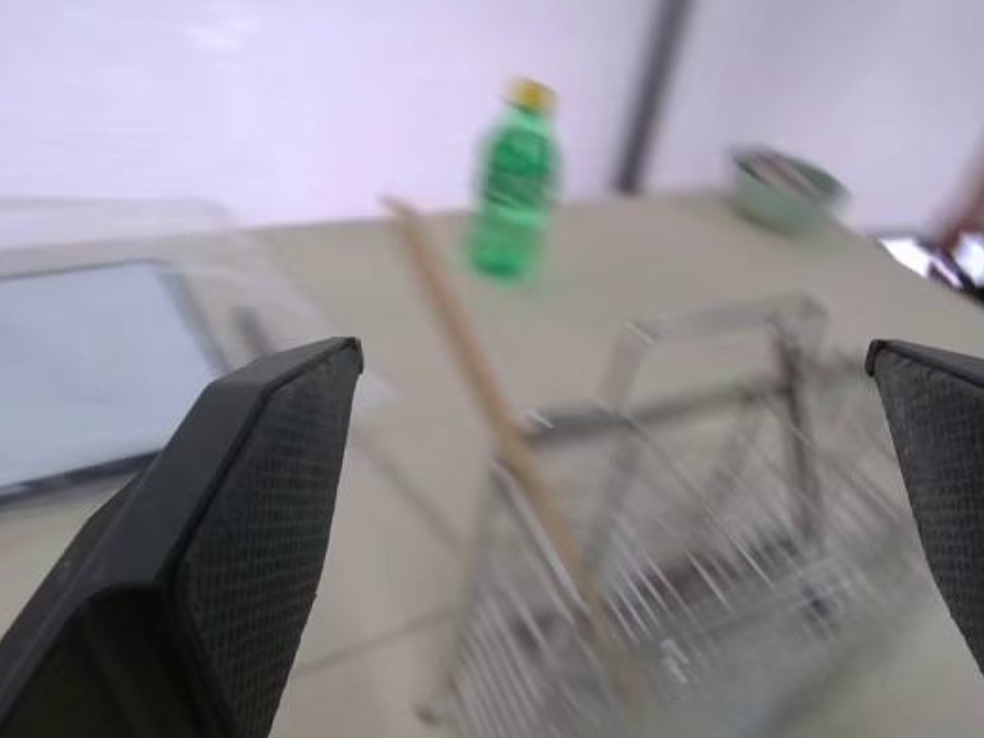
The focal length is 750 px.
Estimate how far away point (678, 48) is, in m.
0.909
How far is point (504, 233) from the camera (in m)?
0.600
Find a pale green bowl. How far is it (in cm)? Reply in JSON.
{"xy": [790, 188], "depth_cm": 83.2}
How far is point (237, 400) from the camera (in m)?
0.074
